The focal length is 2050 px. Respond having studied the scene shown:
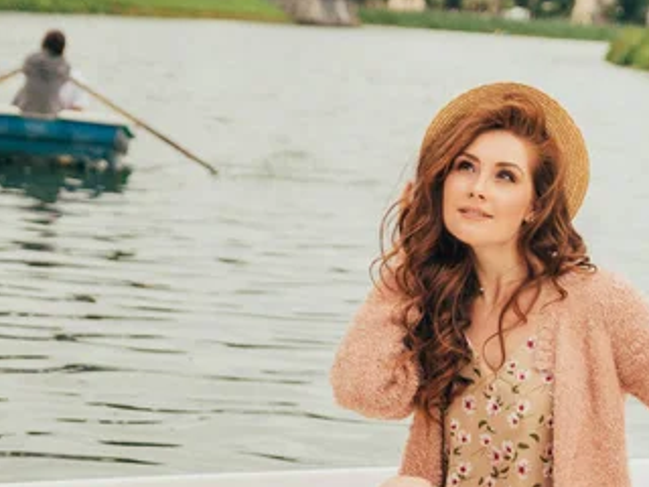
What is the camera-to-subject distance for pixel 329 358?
8.54 m

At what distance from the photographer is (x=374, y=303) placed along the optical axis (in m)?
3.48

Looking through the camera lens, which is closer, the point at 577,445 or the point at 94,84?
the point at 577,445

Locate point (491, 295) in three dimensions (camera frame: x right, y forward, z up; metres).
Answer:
(0.28, 3.47, -0.09)

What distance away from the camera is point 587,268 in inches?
135

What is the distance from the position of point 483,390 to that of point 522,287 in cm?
18

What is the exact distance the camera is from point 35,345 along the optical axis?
28.1ft

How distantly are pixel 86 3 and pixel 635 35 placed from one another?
23.2 m

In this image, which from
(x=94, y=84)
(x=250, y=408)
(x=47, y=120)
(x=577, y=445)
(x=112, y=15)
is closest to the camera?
(x=577, y=445)

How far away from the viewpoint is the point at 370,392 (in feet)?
11.2

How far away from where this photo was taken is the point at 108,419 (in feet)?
23.6

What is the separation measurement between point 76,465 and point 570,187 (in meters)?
3.33

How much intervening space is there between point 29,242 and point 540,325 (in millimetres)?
8886

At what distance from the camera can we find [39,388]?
7626 mm

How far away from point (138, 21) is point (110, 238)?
187 feet

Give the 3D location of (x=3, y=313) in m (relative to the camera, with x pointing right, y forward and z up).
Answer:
(-1.47, 9.37, -0.32)

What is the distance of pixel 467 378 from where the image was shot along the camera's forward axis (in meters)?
3.41

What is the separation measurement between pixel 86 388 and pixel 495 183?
4.47 meters

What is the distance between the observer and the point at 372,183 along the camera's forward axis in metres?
17.2

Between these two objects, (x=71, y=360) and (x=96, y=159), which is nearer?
(x=71, y=360)

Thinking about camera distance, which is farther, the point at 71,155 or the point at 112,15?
the point at 112,15

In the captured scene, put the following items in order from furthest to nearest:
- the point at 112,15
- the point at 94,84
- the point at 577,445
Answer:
the point at 112,15 → the point at 94,84 → the point at 577,445

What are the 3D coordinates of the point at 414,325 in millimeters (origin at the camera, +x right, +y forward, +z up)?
(151, 3433, -138)
